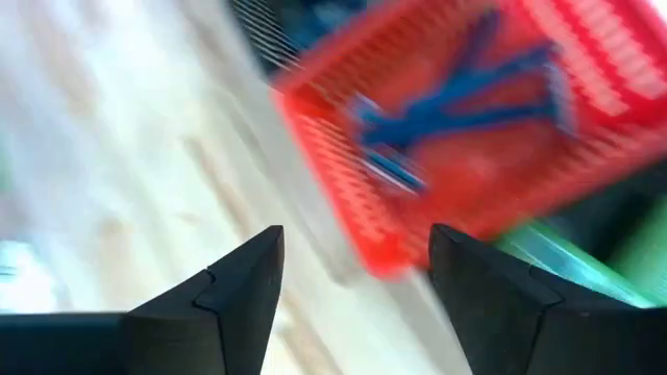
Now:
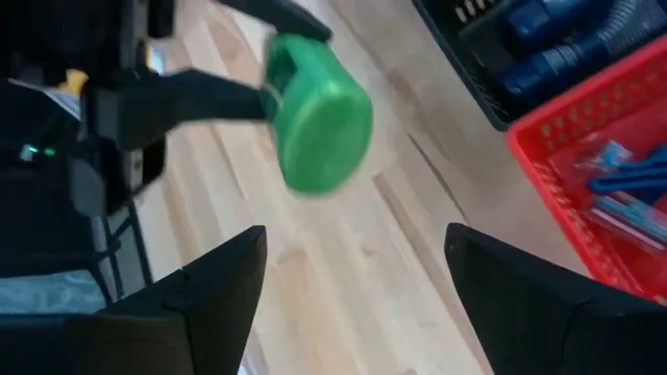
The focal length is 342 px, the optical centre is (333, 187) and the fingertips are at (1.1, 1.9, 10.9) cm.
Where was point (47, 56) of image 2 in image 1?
out of view
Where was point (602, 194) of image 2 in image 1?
[369, 148]
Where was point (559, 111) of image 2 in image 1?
[330, 66]
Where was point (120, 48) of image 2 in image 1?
out of view
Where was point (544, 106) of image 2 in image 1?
[317, 61]
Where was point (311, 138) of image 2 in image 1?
out of view
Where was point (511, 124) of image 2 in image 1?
[288, 82]
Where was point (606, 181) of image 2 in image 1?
[369, 136]
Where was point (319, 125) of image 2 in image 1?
out of view
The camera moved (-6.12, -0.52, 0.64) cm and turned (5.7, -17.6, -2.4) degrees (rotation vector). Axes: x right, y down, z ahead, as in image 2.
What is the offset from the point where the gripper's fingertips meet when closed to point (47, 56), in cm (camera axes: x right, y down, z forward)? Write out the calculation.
In image 1: out of view, so can't triangulate
Depth by eye ≈ 12.6 cm
Right of the camera ≈ -10.7 cm
Down from the camera ≈ -4.9 cm
Offset = (right, down, depth) - fingertips = (-10.7, -4.9, 12.6) - (1.1, 1.9, 10.9) = (-11.8, -6.8, 1.7) cm
Between the fingers? no
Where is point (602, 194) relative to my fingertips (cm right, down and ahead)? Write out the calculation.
In image 1: (369, 148)
Lens distortion: small
Corrected for the turn = (369, 148) rotated by (-5.7, 17.6, 2.4) degrees = (483, 185)
Shift in x = 483 - 602 = -119 px
Pixels from centre = 483 - 333 = 150 px
Depth = (focal length · move right - pixels from centre · move ahead) / shift = (342 · (-6.12) - 150 · 0.64) / (-119) = (-2093.04 - 96) / (-119) = -2189.04 / (-119) = 18.4 cm
Right of the camera ≈ 14.8 cm
Down from the camera ≈ 0.3 cm
Offset = (right, down, depth) - fingertips = (14.8, 0.3, 18.4) - (1.1, 1.9, 10.9) = (13.7, -1.6, 7.5) cm
Between the fingers? no
